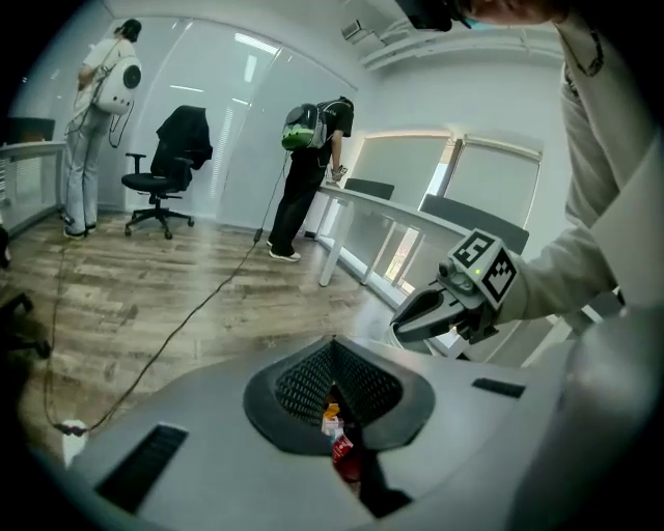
Query: What depth would a depth sensor at the camera report for point [229, 211]?
Result: Around 1.55 meters.
Query: Report the depth value at point [349, 391].
Result: Roughly 0.08 meters.
Query: What depth would a depth sensor at the camera report for point [388, 127]?
Result: Looks like 1.43 meters.
